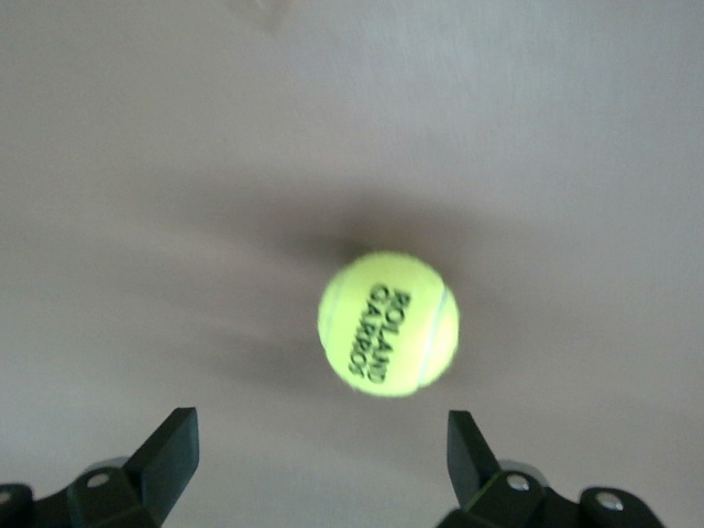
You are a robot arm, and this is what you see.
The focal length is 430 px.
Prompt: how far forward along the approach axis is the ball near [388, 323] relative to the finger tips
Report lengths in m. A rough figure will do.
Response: 0.03

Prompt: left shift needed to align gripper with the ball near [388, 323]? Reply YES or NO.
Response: NO

